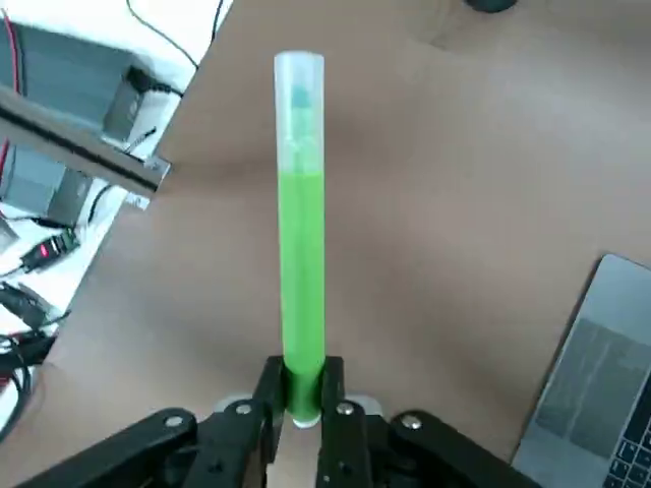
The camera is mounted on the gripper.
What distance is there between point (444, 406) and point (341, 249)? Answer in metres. 0.231
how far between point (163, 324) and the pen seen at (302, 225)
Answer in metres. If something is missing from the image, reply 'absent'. 0.483
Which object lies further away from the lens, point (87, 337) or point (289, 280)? point (87, 337)
